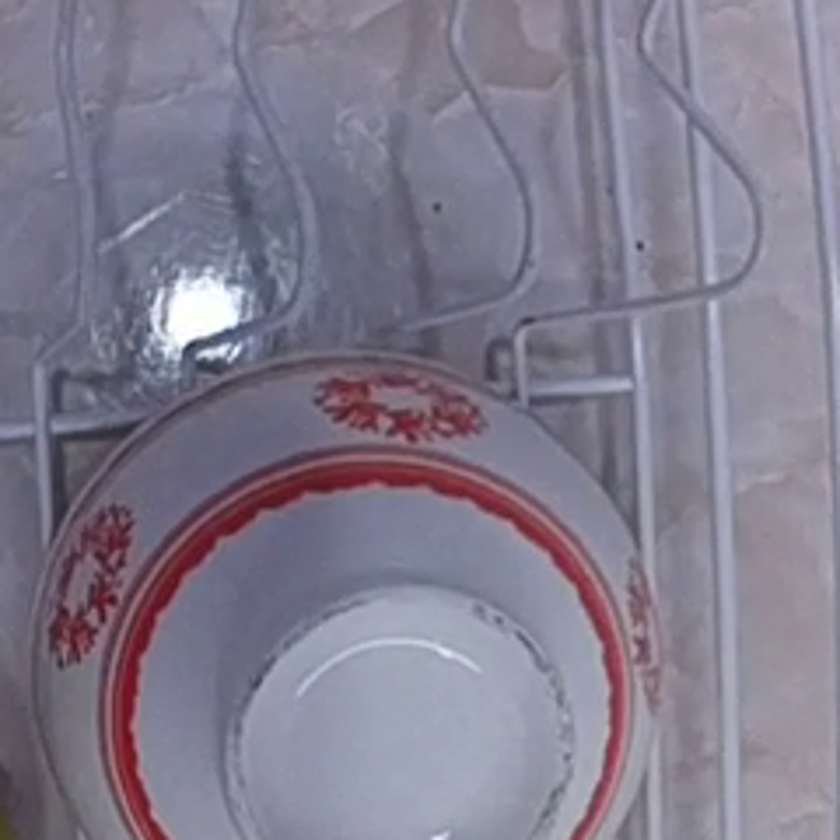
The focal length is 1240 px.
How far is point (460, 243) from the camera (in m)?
0.250
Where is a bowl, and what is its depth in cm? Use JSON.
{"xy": [348, 670], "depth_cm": 16.2}
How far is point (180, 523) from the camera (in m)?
0.177
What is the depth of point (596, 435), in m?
0.258
